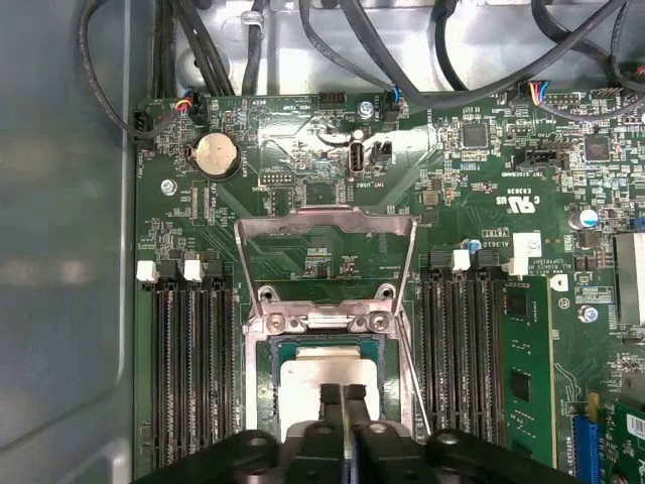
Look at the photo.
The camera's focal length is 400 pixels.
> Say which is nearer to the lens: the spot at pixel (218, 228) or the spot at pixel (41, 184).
the spot at pixel (41, 184)
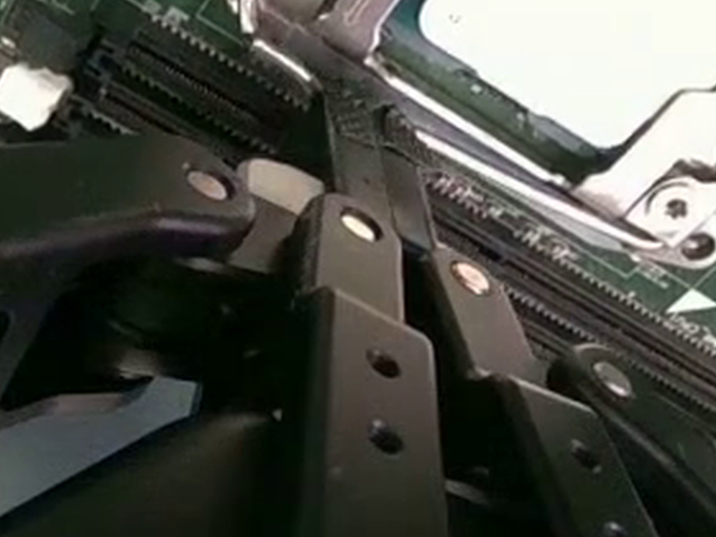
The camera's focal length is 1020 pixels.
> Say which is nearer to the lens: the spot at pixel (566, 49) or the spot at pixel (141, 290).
the spot at pixel (141, 290)
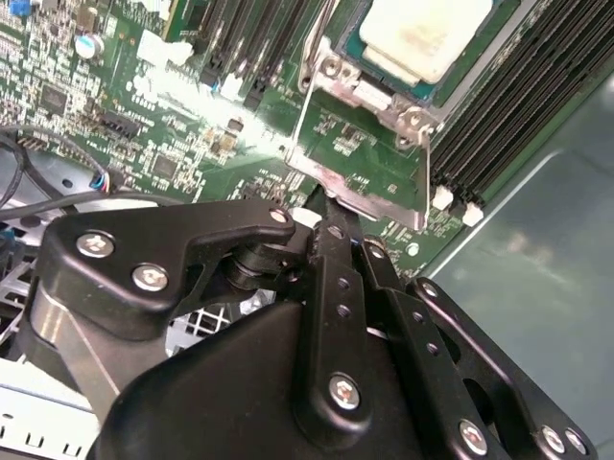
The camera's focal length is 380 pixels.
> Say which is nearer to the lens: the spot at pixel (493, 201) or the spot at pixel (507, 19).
the spot at pixel (507, 19)
